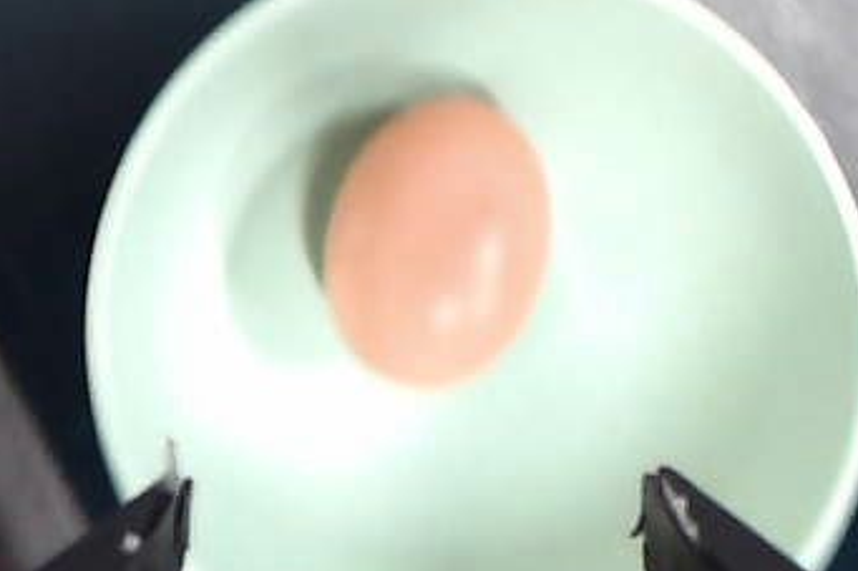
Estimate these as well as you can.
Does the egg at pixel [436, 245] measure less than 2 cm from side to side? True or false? false
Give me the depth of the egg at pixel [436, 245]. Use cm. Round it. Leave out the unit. 22
